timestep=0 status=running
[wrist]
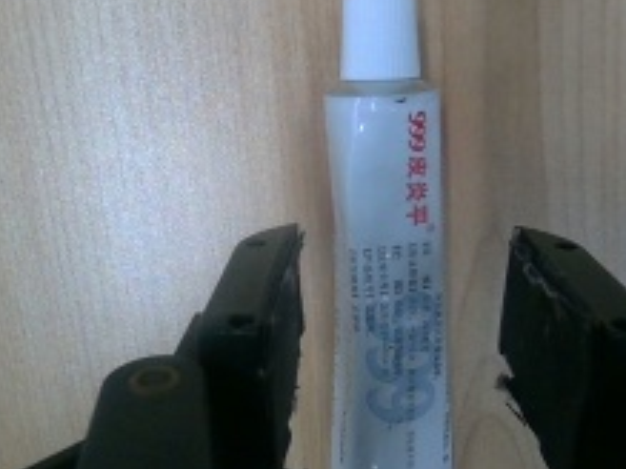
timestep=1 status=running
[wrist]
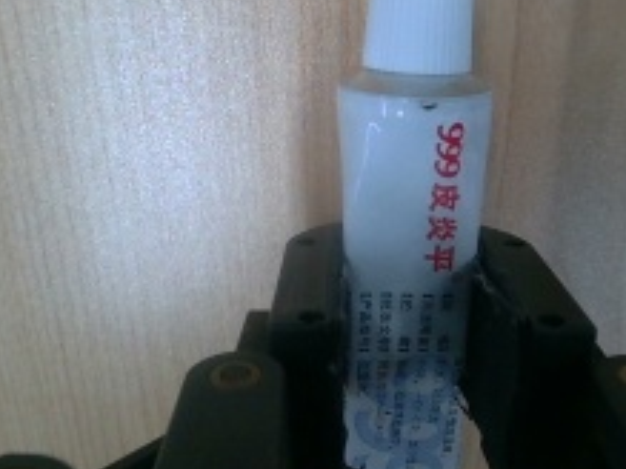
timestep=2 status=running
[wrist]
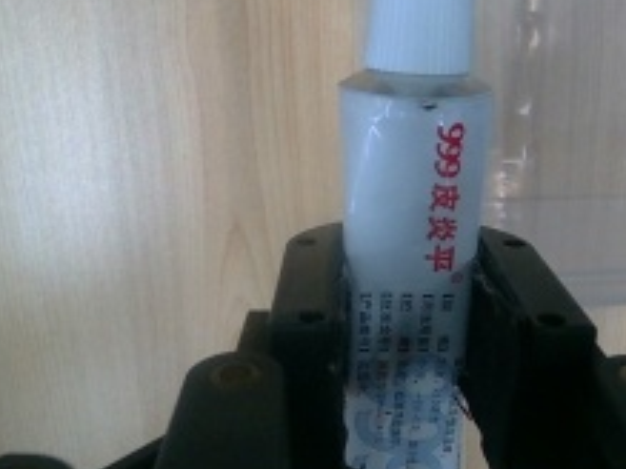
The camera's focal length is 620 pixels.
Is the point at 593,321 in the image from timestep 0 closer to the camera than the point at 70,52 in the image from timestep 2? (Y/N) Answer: Y
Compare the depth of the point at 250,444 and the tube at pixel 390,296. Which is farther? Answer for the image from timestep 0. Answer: the tube at pixel 390,296
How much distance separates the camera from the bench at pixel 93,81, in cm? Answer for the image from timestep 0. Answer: approx. 13.2 centimeters
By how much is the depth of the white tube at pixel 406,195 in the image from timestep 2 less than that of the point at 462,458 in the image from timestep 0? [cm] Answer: 6.6 centimeters
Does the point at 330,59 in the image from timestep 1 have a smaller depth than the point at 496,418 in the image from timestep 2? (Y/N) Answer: N
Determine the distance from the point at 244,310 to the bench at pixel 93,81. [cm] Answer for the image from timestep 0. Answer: approx. 7.7 centimeters
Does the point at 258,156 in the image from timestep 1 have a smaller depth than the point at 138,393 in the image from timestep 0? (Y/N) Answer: N
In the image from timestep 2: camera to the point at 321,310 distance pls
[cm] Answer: approx. 7.9 centimeters
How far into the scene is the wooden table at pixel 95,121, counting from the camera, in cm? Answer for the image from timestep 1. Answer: approx. 10.9 centimeters
